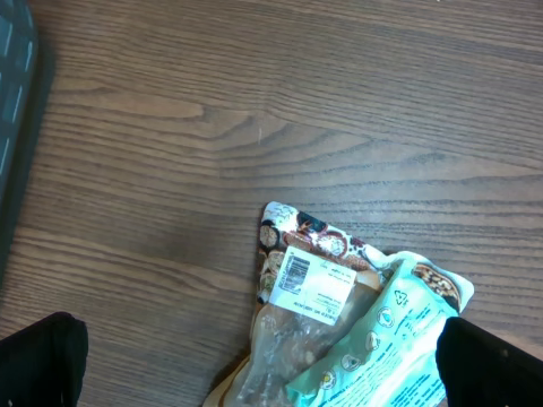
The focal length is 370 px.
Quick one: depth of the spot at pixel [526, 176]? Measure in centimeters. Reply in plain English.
The camera is separated from the spot at pixel [526, 176] by 27.9 cm.

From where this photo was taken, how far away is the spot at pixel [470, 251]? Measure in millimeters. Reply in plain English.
The spot at pixel [470, 251] sits 276 mm from the camera.

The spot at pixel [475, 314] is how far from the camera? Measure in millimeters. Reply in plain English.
From the lens, the spot at pixel [475, 314] is about 272 mm away.

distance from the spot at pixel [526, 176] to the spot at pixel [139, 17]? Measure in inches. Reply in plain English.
A string stretched from the spot at pixel [526, 176] to the spot at pixel [139, 17] would measure 12.8 in.

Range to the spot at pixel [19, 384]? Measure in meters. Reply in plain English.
The estimated depth of the spot at pixel [19, 384] from the camera is 0.071 m.

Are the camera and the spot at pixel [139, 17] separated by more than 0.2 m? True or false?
true

